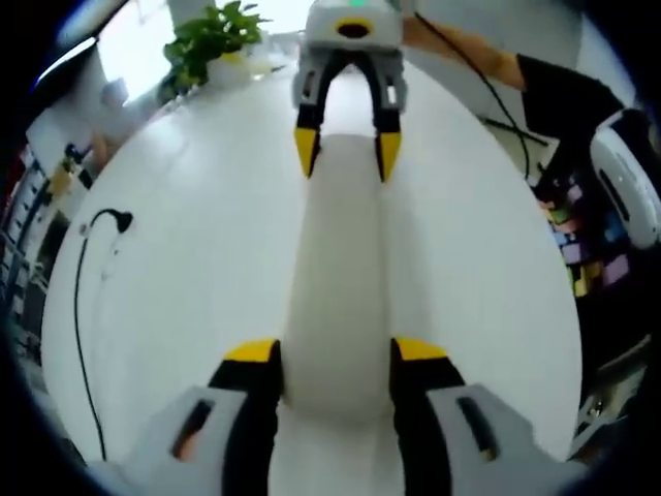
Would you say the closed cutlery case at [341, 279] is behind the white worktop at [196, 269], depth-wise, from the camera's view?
no
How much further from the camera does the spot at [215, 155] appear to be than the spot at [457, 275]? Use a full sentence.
Taking the spot at [457, 275] as the reference, the spot at [215, 155] is farther away by 11.7 cm.
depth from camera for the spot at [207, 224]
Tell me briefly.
The spot at [207, 224] is at a depth of 19.9 cm.
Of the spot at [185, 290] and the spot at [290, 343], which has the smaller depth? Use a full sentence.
Out of the spot at [185, 290] and the spot at [290, 343], closest to the camera is the spot at [290, 343].
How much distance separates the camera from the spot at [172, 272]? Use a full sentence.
The spot at [172, 272] appears at a camera distance of 17.1 cm.
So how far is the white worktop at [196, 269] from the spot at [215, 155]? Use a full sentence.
The distance of the white worktop at [196, 269] from the spot at [215, 155] is about 19.7 cm.
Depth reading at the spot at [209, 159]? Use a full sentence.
The picture puts the spot at [209, 159] at a depth of 26.9 cm.
